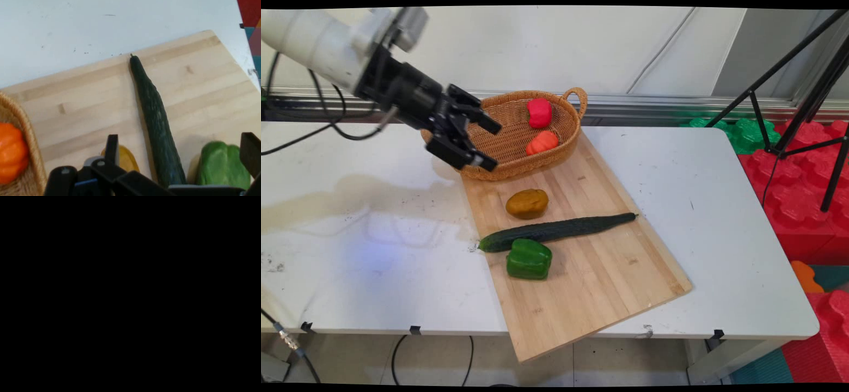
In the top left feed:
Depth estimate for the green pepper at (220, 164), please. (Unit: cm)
It's 35.9 cm away.
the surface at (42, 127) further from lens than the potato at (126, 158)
yep
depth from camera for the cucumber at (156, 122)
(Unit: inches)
The camera is 16.7 in from the cucumber at (156, 122).
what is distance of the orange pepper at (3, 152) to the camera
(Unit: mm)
Estimated at 356 mm.
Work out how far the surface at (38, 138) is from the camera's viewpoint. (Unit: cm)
Around 44.9 cm.
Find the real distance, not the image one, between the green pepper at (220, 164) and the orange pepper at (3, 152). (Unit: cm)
roughly 28.2 cm
